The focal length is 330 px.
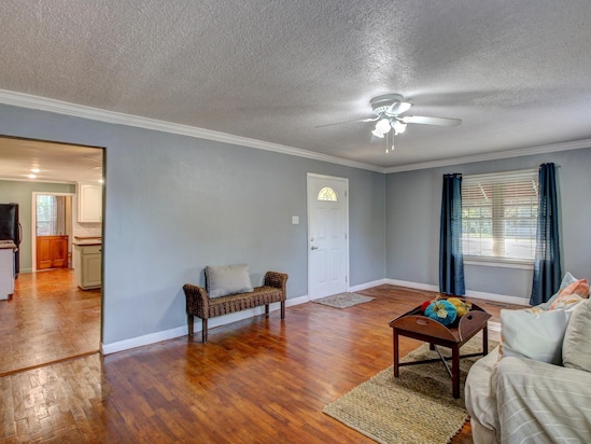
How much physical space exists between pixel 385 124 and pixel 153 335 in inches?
127

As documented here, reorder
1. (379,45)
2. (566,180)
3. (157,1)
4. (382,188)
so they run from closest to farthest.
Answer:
(157,1) → (379,45) → (566,180) → (382,188)

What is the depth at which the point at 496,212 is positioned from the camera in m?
5.10

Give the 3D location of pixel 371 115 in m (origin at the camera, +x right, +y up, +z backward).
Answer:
(0.79, 1.08, -3.34)

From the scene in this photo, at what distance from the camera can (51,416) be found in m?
2.32

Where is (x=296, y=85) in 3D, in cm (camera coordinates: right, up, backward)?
(1, 108, -262)

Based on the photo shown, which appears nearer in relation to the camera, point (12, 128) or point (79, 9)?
point (79, 9)

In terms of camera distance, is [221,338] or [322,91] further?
[221,338]

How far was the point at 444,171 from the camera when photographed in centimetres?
569

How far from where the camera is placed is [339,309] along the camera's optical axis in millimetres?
4764

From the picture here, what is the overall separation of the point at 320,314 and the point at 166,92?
3.26 m

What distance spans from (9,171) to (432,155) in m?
8.18

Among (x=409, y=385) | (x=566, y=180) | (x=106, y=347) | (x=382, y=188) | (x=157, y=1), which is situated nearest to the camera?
(x=157, y=1)

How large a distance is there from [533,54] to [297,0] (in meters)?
1.59

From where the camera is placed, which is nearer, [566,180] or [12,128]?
[12,128]

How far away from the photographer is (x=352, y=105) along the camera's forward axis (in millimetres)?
3018

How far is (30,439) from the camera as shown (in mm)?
2090

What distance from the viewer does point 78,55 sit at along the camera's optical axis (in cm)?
221

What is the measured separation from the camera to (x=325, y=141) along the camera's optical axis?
4449 mm

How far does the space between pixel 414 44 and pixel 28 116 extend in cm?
321

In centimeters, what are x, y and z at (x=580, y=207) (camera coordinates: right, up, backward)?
(389, 20, -430)

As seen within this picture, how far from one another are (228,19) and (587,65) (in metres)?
2.40

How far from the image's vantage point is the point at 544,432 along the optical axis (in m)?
1.34
